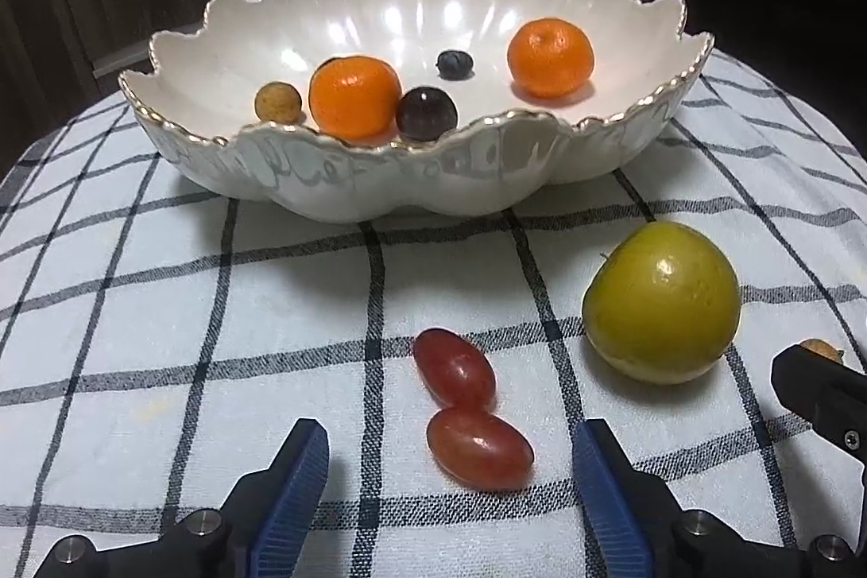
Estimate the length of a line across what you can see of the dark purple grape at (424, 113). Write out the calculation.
Physical span ≈ 2.7 cm
Endpoints: (396, 113), (456, 113)
Span in the image = 456 − 396 = 60 px
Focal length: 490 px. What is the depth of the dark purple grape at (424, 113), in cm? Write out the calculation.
Distance = focal length × physical span ÷ span in the image = 490 × 2.7 ÷ 60 = 22.1 cm
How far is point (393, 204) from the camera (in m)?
0.152
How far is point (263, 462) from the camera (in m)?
0.130
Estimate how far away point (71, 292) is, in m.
0.175
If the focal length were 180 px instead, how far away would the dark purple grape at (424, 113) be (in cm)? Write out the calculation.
Distance = focal length × physical span ÷ span in the image = 180 × 2.7 ÷ 60 = 8.1 cm
